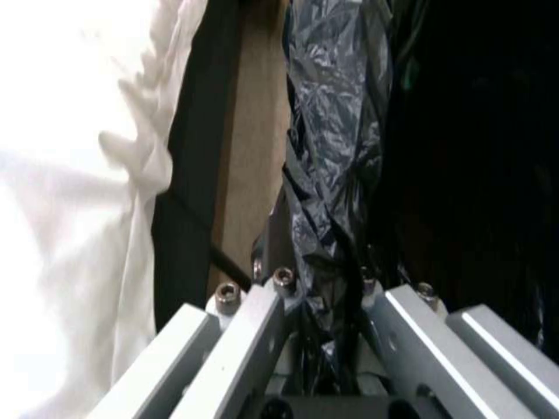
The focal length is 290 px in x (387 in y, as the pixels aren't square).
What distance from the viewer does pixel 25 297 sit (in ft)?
0.53

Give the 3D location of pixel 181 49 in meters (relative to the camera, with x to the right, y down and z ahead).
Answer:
(-0.142, -0.177, 0.424)

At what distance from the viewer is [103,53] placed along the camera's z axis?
0.26 metres

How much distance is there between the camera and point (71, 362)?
17.4 centimetres

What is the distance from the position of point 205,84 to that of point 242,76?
48.3 centimetres

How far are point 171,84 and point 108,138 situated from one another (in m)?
0.17

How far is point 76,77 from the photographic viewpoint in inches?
8.79

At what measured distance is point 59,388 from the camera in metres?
0.17

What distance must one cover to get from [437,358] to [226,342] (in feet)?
0.16

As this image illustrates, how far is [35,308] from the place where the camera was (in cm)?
16.3

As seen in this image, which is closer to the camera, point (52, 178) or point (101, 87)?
point (52, 178)

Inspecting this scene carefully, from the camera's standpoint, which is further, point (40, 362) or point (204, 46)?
point (204, 46)

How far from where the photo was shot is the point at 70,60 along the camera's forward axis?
22.4 centimetres

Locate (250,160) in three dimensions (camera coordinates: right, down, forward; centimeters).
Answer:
(-7.4, -9.7, 79.5)

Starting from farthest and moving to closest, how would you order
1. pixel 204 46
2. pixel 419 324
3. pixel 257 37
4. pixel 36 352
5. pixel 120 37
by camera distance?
1. pixel 257 37
2. pixel 204 46
3. pixel 120 37
4. pixel 36 352
5. pixel 419 324

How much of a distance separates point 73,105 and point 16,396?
0.15 m

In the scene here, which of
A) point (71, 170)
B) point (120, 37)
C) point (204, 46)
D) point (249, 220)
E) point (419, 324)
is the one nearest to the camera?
point (419, 324)

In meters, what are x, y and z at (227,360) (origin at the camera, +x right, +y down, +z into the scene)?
(-0.011, 0.026, 0.064)

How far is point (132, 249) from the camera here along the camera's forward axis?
0.807ft

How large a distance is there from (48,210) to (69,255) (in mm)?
24

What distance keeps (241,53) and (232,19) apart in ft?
1.11

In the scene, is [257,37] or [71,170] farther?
[257,37]

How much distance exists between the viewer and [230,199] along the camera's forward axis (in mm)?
770
